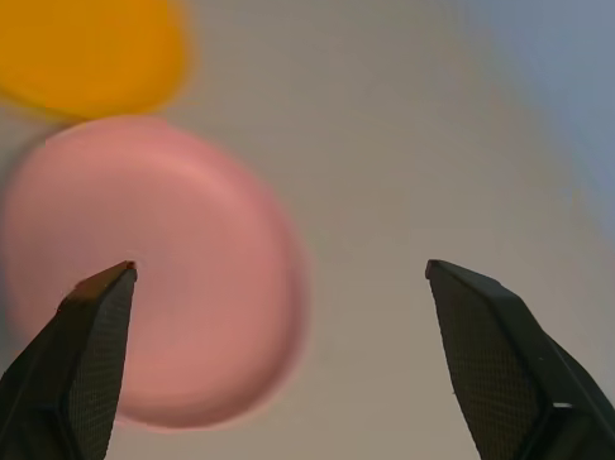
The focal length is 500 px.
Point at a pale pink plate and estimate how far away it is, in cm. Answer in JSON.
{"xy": [119, 188], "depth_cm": 30.2}
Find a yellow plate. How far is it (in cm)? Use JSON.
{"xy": [72, 30], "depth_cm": 33.3}
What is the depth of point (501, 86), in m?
0.719
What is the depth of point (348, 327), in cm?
37.1
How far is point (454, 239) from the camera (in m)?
0.503
